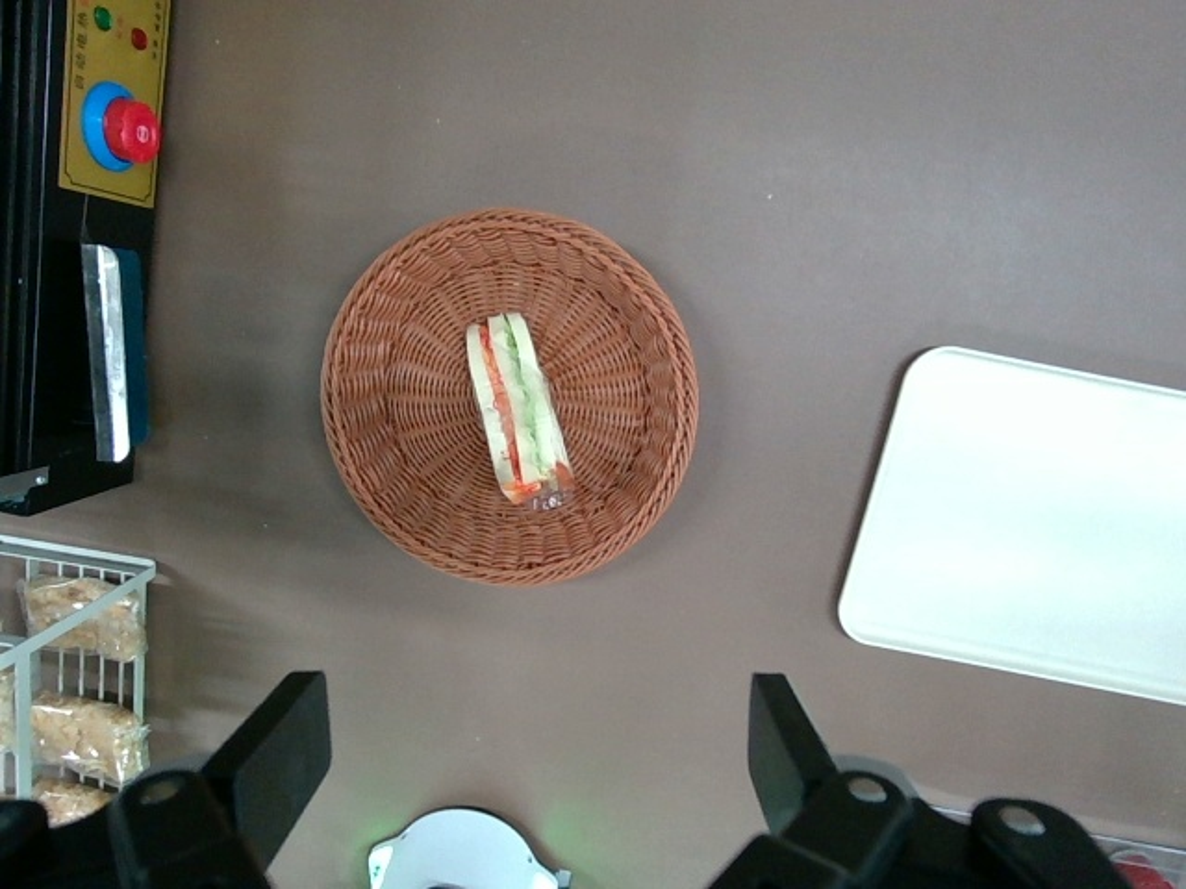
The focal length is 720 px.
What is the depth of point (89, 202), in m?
0.494
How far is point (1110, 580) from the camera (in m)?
0.614
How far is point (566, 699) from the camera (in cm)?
67.0
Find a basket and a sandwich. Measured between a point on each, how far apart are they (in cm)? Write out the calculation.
Basket: pixel (404, 436), depth ≈ 60.7 cm
Sandwich: pixel (521, 425), depth ≈ 50.9 cm
Offset across the image ≈ 10.9 cm
Depth offset = 60.7 - 50.9 = 9.8 cm
Straight-line distance = √(offset across the image² + depth offset²) = √(10.9² + 9.8²) = 14.7 cm
